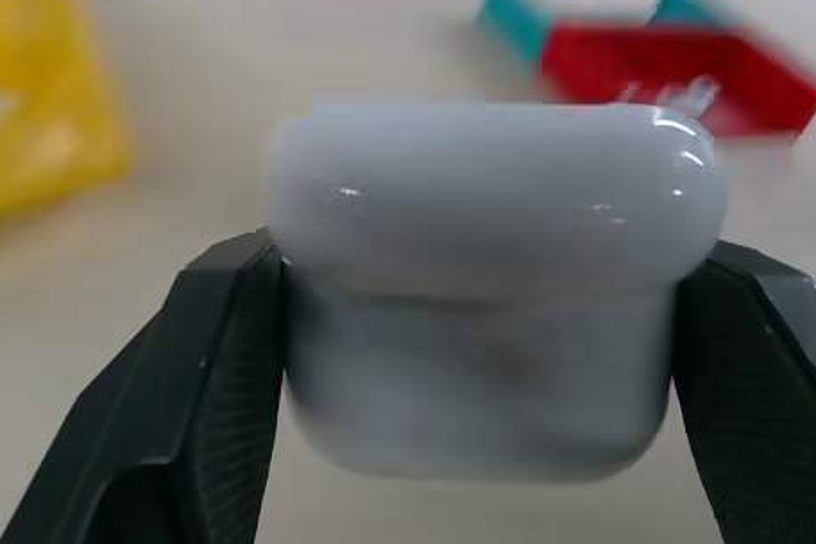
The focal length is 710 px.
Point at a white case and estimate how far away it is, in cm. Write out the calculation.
Position in the image: (491, 285)
Edges: (293, 289), (674, 294)
Size in pixels = √((674 − 293)² + (294 − 289)²) = 381 px
Actual size ≈ 4.5 cm
Distance from the camera = focal length × actual size / size in pixels = 710 × 4.5 / 381 = 8.4 cm
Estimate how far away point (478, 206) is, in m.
0.075
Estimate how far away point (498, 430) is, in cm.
8.5
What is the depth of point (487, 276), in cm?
7.7
